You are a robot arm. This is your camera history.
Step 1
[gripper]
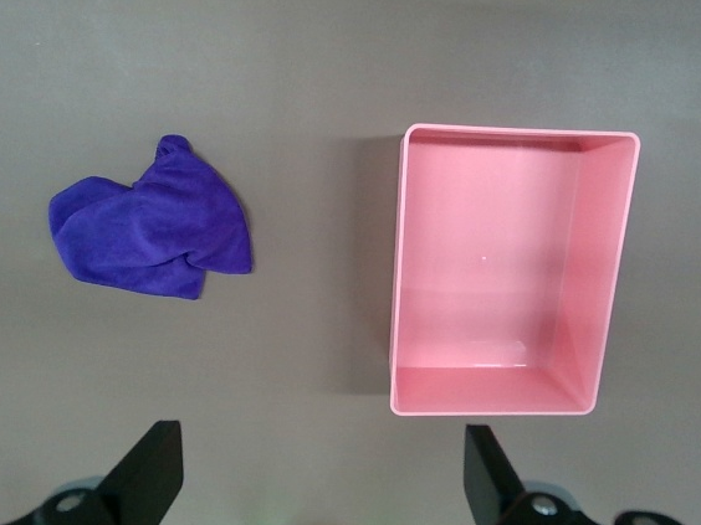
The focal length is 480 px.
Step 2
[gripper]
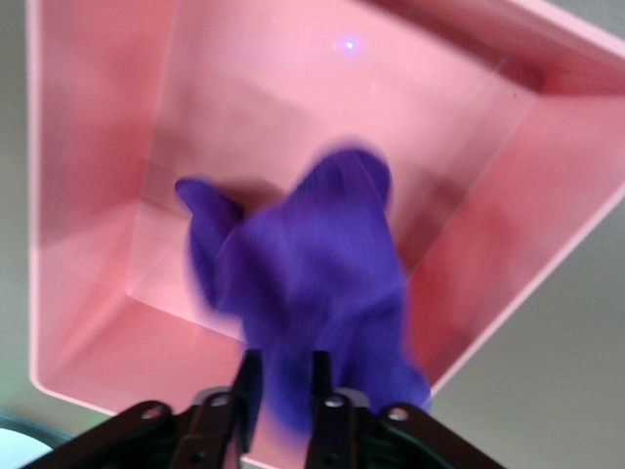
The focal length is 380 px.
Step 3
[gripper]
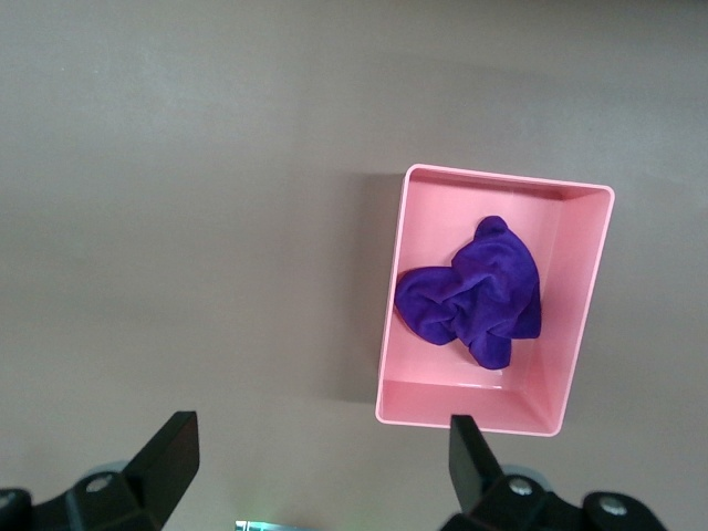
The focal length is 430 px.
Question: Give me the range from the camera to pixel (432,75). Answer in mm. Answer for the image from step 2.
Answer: Maybe 224 mm.

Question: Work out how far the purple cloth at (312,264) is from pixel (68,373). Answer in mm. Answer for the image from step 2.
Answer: My estimate is 224 mm.

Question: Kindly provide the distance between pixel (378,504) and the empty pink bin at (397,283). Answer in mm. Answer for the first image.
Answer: Somewhere around 368 mm.

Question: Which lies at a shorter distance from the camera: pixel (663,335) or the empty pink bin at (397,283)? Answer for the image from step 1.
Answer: Should be the empty pink bin at (397,283).

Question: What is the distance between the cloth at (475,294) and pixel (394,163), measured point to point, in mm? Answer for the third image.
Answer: 208 mm

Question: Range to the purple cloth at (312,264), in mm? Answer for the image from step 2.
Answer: 175 mm or so.

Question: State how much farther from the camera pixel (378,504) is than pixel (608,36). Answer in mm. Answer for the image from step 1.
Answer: Something like 153 mm.

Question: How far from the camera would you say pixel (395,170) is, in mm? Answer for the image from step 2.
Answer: I'd estimate 255 mm.

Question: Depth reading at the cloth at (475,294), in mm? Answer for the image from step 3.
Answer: I'd say 583 mm.

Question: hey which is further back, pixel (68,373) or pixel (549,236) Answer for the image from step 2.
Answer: Pixel (68,373) is the more distant one.

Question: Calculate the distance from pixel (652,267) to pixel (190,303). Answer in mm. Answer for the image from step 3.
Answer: Straight line: 648 mm.

